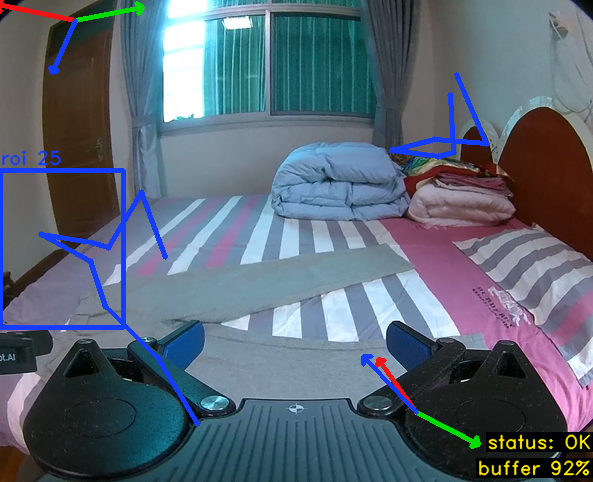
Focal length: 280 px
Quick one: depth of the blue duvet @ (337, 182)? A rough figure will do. 110 centimetres.
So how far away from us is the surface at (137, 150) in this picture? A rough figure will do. 167 centimetres.
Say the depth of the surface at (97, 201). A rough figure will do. 193 centimetres.
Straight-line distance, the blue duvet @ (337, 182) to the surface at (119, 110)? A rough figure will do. 188 centimetres.
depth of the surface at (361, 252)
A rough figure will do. 83 centimetres.
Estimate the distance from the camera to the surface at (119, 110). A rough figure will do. 164 centimetres.
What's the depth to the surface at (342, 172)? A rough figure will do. 105 centimetres.
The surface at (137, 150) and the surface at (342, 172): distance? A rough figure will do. 154 centimetres.
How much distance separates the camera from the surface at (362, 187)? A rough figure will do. 109 centimetres.
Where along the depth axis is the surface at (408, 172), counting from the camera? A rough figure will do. 112 centimetres.
